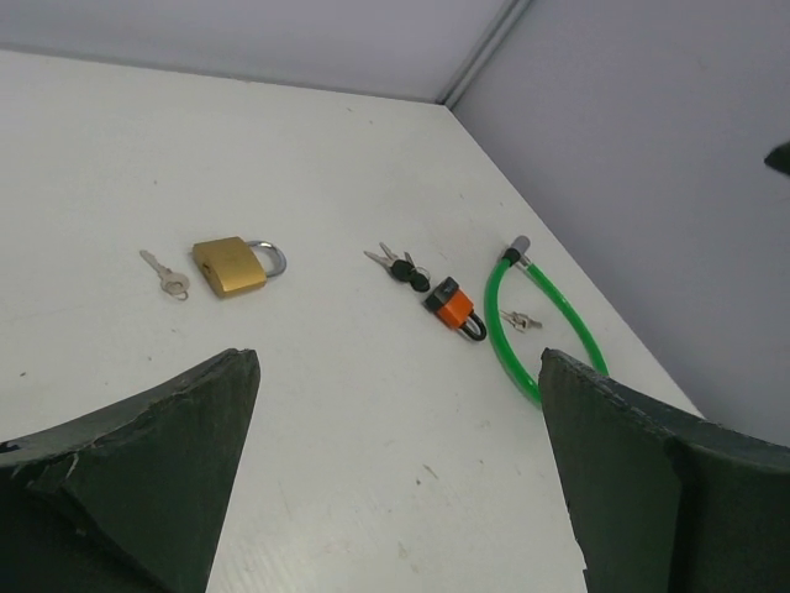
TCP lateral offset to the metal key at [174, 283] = Left 16.3 cm.
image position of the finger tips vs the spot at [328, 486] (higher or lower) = Higher.
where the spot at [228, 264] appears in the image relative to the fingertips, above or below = Above.
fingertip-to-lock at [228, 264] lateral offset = Left 13.0 cm.
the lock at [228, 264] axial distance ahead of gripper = 17.5 cm.
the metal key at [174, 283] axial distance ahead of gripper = 15.1 cm.
